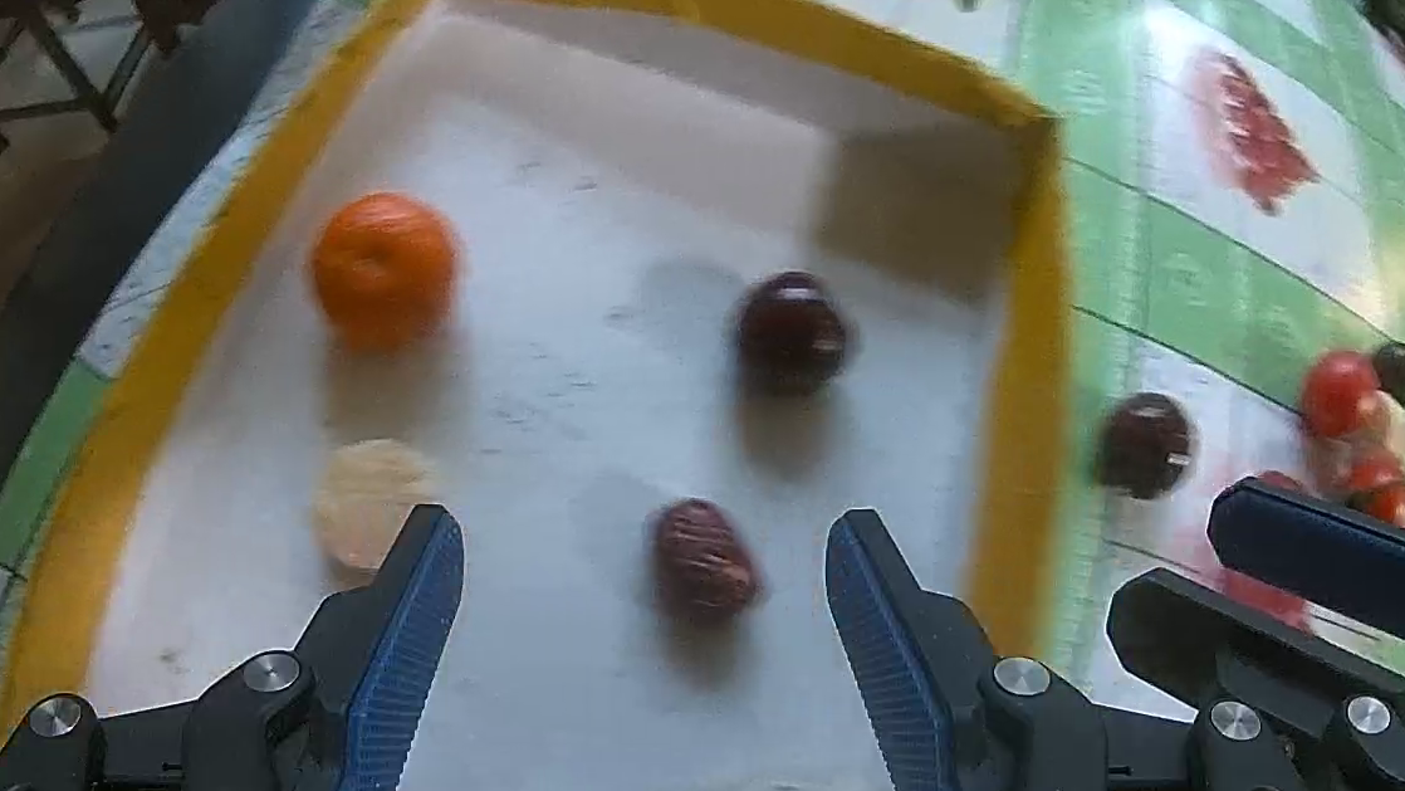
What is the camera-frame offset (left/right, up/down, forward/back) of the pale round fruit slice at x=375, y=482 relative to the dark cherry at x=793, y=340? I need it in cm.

9.3 cm left, 3.1 cm down, 1.2 cm back

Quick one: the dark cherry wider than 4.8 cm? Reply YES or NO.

NO

